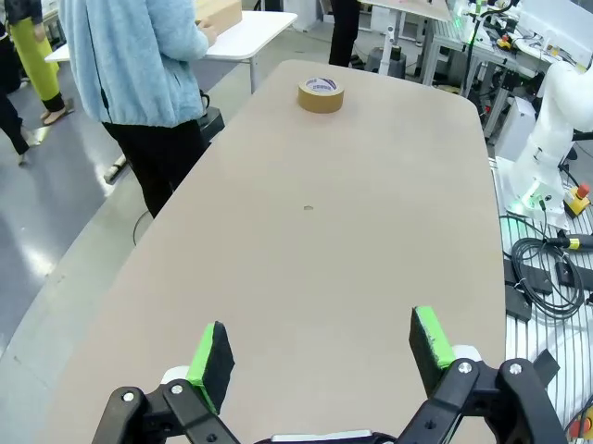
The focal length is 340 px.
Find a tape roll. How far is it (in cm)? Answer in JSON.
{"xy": [320, 94], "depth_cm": 72.5}
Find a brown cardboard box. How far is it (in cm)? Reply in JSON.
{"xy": [223, 13], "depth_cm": 112.0}
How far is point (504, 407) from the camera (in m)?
0.08
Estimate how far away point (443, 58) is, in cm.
254.3
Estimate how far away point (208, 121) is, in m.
1.56
